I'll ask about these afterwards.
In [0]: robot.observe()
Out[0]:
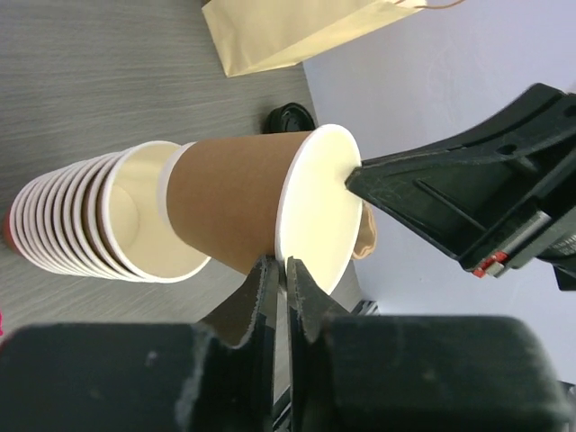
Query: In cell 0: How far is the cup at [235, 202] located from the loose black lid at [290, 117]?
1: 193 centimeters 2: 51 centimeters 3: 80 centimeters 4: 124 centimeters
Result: 2
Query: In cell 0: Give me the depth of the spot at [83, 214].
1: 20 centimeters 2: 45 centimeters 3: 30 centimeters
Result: 1
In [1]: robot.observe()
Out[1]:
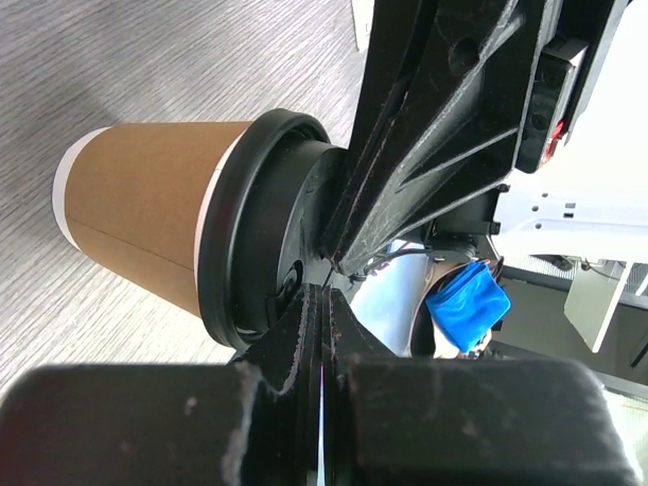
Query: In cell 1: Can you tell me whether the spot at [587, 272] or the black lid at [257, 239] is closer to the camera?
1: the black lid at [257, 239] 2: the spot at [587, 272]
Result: 1
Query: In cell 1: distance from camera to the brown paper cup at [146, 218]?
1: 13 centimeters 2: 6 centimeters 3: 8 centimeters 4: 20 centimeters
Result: 1
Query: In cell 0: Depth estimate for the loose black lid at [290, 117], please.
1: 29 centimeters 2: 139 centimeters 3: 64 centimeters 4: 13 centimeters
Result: 3
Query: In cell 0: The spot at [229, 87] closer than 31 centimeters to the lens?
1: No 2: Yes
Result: 1
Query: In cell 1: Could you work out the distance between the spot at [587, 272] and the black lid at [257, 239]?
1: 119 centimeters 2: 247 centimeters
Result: 1
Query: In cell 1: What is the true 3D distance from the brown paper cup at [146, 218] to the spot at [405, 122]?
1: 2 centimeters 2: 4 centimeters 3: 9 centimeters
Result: 3
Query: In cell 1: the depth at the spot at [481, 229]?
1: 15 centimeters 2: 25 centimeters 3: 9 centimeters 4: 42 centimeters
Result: 4
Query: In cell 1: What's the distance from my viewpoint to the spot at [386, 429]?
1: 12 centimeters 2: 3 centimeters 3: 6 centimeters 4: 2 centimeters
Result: 2
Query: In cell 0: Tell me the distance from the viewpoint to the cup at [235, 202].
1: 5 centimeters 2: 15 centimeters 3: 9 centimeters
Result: 2
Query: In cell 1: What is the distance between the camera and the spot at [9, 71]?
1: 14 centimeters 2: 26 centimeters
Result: 1
